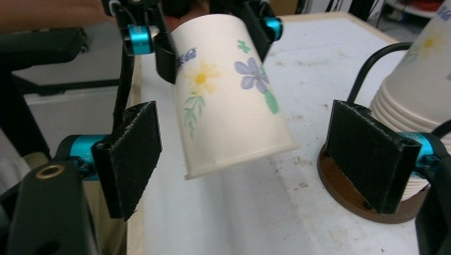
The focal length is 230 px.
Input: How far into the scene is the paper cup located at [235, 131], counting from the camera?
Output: 10.1 cm
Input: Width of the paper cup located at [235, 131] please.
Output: 4.9 cm
